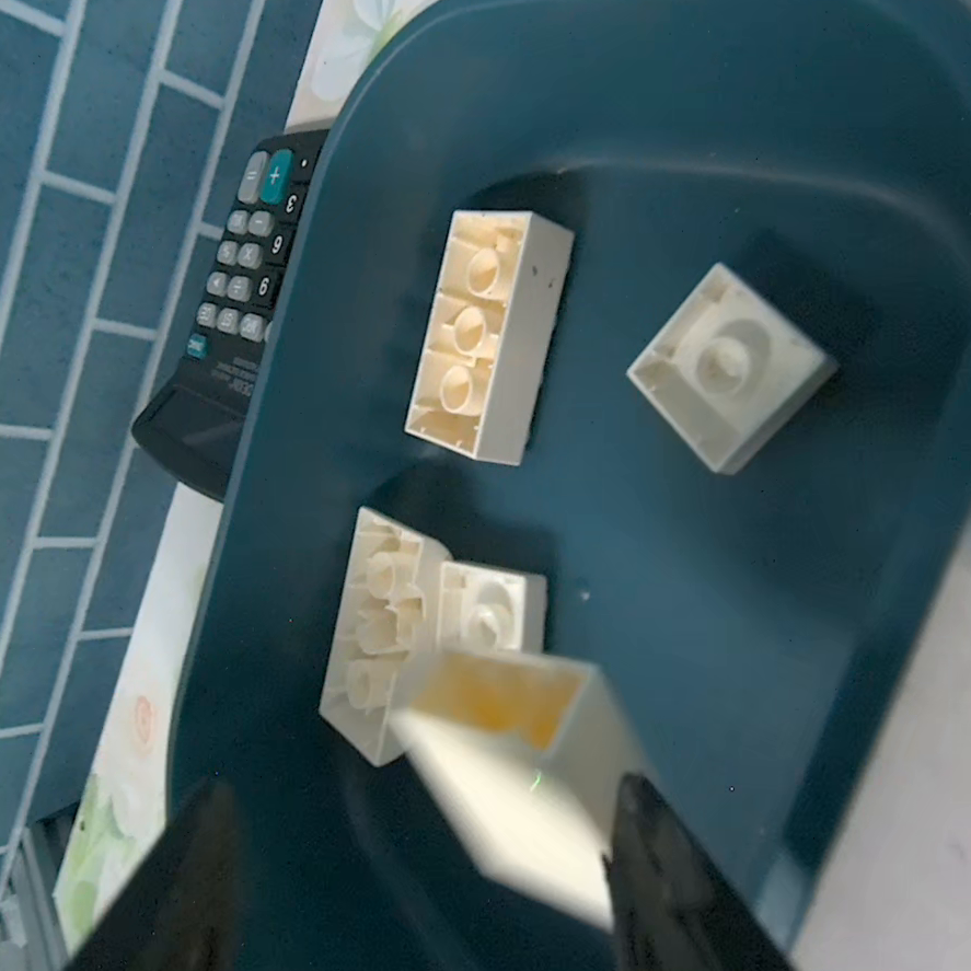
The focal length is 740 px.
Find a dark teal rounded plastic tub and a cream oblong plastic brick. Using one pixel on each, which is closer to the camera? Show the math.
Dark teal rounded plastic tub: pixel (775, 111), depth ≈ 15.1 cm
Cream oblong plastic brick: pixel (505, 252), depth ≈ 20.5 cm
Compare the depths: 15.1 < 20.5
Answer: dark teal rounded plastic tub
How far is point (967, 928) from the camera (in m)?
0.133
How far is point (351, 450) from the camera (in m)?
0.225
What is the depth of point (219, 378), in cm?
31.0
